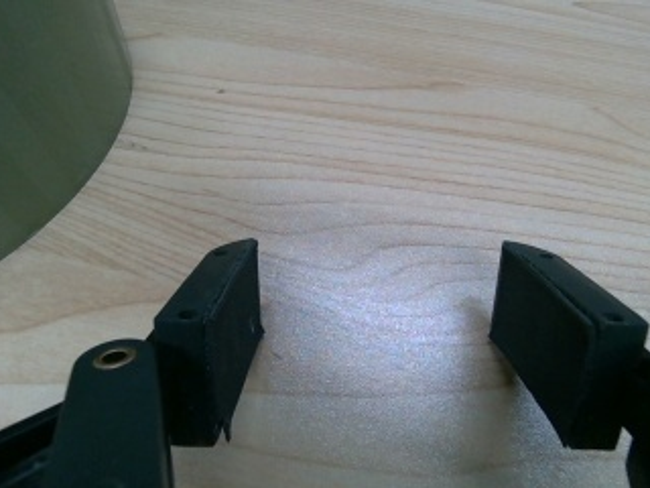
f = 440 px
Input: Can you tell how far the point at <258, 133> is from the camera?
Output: ~14.2 cm
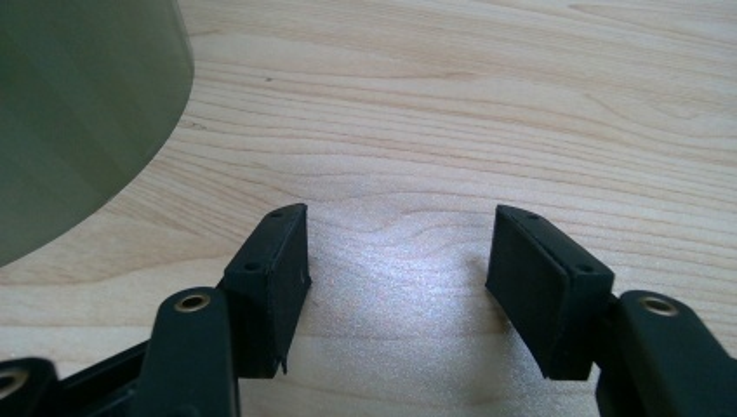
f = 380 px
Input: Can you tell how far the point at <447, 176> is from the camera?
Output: ~12.9 cm
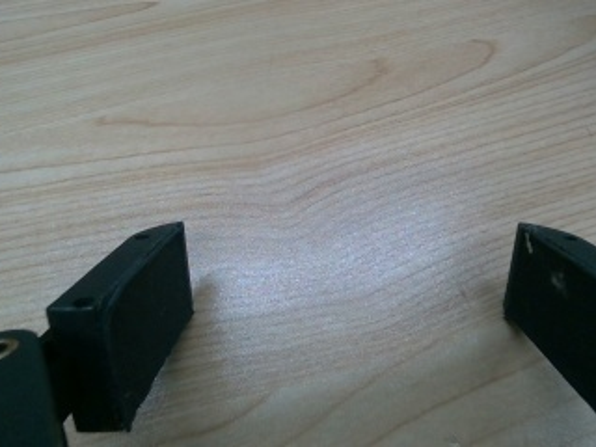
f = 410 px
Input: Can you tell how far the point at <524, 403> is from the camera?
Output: ~9.0 cm
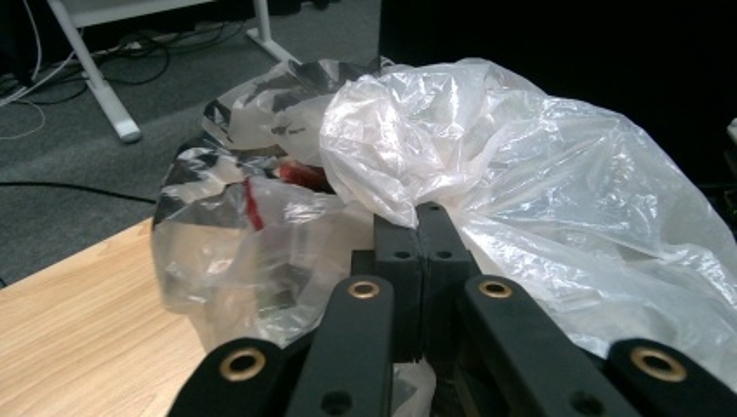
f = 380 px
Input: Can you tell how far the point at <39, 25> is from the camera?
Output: ~135.3 cm
